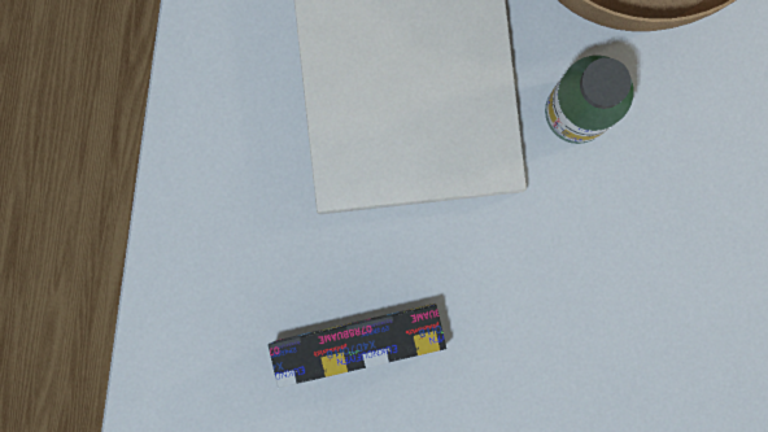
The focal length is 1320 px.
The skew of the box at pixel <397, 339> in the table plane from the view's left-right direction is 13 deg.
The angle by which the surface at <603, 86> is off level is 0 deg.
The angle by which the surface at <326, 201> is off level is 0 deg.
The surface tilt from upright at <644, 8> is 90 deg.
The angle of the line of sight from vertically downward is 3 deg.
